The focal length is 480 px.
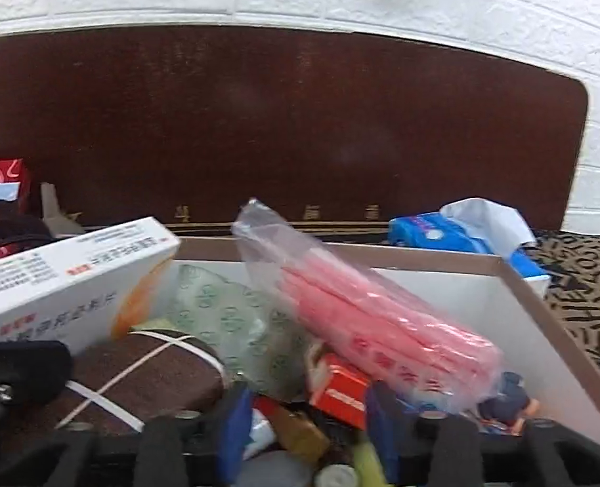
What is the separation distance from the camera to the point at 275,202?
1.651ft

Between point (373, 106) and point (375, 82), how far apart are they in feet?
0.081

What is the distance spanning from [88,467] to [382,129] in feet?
1.515

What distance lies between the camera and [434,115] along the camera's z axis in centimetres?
48.9

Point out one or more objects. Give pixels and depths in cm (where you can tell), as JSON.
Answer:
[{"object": "white band", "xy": [109, 409]}, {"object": "blue tissue pack", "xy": [465, 231], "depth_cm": 38.2}, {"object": "small red box", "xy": [339, 397]}, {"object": "medicine box", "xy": [50, 292]}]

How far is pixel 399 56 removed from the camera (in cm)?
45.6

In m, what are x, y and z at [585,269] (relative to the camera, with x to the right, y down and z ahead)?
(0.321, 0.025, 0.478)

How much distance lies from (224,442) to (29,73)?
449 mm

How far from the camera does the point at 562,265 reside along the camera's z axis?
483 millimetres

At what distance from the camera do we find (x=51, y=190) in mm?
405

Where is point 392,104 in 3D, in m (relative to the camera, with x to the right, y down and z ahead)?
(0.094, -0.143, 0.477)

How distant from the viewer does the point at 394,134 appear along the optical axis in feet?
1.617

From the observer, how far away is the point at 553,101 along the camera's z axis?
50.2 centimetres

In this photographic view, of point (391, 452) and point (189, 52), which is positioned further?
point (189, 52)

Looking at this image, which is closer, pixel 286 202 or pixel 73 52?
pixel 73 52

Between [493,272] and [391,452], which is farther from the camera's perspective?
[493,272]

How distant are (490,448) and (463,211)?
0.345 m

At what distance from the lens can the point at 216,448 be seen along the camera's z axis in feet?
0.258
